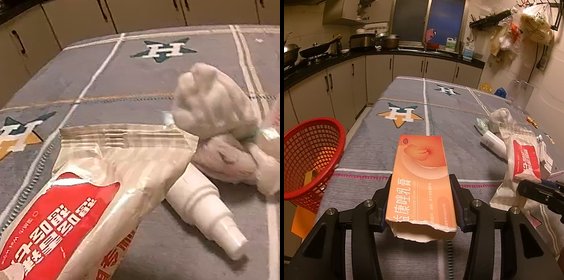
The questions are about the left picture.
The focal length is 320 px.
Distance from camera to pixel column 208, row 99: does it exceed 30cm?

No

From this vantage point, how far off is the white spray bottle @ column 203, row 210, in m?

0.183m

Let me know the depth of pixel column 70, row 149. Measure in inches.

6.0in

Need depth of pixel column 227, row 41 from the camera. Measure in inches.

18.9in

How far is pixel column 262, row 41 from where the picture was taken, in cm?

46.5cm

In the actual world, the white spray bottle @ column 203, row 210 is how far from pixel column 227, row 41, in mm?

374mm

